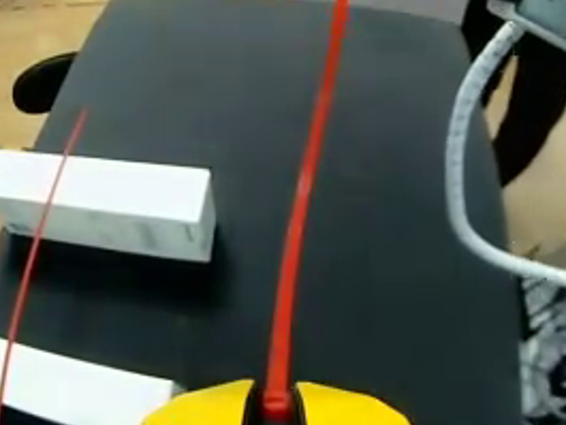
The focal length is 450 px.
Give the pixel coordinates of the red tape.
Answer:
[306,154]

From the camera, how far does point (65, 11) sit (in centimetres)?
195.5

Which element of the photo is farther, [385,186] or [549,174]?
[549,174]

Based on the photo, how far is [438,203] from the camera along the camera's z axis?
597 millimetres

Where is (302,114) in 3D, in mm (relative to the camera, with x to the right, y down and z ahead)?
(28, -144, 654)

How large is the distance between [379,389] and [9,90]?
192.6cm

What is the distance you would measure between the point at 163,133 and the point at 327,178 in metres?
0.241

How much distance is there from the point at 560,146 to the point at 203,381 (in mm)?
1844

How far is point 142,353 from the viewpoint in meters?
0.478

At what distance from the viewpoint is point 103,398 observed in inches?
13.77

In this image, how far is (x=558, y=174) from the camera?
162.1cm

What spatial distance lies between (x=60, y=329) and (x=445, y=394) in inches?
17.94

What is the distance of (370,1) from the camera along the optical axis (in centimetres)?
169.8

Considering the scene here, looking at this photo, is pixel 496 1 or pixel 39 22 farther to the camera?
pixel 39 22

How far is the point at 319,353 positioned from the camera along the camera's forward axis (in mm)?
493

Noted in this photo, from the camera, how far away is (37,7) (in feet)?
6.463

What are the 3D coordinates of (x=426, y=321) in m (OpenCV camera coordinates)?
(0.172, 0.133, 0.517)

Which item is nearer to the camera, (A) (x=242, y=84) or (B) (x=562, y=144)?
(A) (x=242, y=84)
